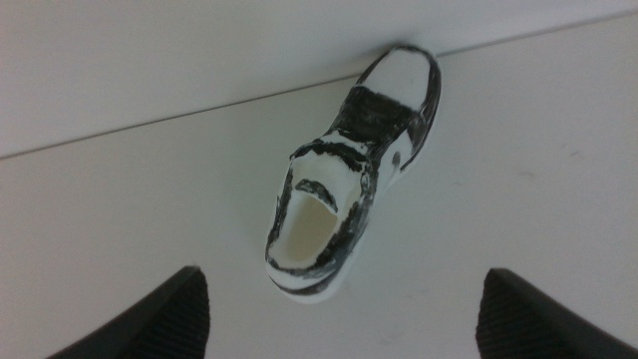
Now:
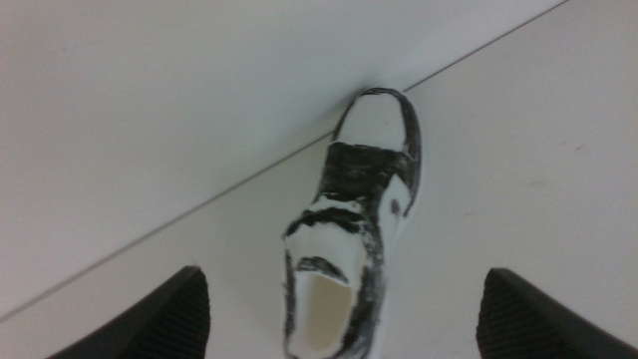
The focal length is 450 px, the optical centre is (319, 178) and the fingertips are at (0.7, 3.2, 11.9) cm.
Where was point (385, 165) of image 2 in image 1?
[399, 119]
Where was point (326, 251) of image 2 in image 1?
[326, 179]
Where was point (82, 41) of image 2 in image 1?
out of view
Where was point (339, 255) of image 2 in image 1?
[336, 186]
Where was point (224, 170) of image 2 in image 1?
[248, 81]
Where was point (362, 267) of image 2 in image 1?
[353, 202]
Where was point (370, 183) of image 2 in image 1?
[381, 132]
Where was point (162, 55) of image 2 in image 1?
out of view
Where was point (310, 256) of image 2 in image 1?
[311, 180]
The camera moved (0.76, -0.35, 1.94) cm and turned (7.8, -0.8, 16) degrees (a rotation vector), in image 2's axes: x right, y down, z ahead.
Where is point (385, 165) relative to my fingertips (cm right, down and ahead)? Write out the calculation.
Same point in image 1: (399, 119)
Lens distortion: small
Without the rotation = (399, 119) rotated by (-7.8, 0.8, -16) degrees = (394, 159)
Parallax in x = 394 - 385 = 9 px, too small to triangulate
Estimated depth: about 23.4 cm
Right of the camera = (x - centre x) * depth / focal length = (385 - 319) * 23.4 / 450 = 3.4 cm
Down from the camera = (y - centre y) * depth / focal length = (165 - 178) * 23.4 / 450 = -0.7 cm
Offset = (right, down, depth) - fingertips = (3.4, -0.7, 23.4) - (0.7, 3.2, 11.9) = (2.7, -3.9, 11.5) cm
Is that point where the fingertips would close? no
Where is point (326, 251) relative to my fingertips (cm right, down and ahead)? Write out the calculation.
Same point in image 1: (326, 179)
Lens distortion: small
Without the rotation = (326, 179) rotated by (-7.8, 0.8, -16) degrees = (341, 237)
Parallax in x = 341 - 326 = 15 px
Pixels from centre = 341 - 319 = 22 px
Depth = (focal length * move right - pixels from centre * move ahead) / parallax = (450 * 0.76 - 22 * 1.94) / 15 = (342 - 42.68) / 15 = 299.32 / 15 = 20.0 cm
Right of the camera = (x - centre x) * depth / focal length = (326 - 319) * 20.0 / 450 = 0.3 cm
Down from the camera = (y - centre y) * depth / focal length = (251 - 178) * 20.0 / 450 = 3.2 cm
Offset = (right, down, depth) - fingertips = (0.3, 3.2, 20.0) - (0.7, 3.2, 11.9) = (-0.4, 0.0, 8.1) cm
Is that point where the fingertips would close? no
